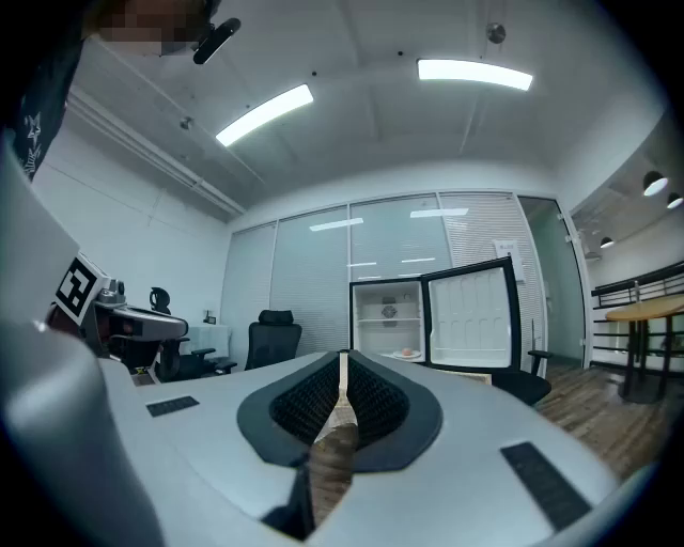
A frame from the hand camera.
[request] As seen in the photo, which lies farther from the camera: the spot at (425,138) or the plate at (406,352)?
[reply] the spot at (425,138)
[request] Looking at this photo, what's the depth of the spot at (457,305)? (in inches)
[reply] 24.3 inches
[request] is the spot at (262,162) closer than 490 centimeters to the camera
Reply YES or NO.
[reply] YES
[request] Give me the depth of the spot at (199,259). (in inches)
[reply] 86.0 inches
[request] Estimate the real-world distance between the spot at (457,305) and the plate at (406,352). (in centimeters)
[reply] 37.7 centimeters
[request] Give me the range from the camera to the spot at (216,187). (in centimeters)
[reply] 228.7 centimeters
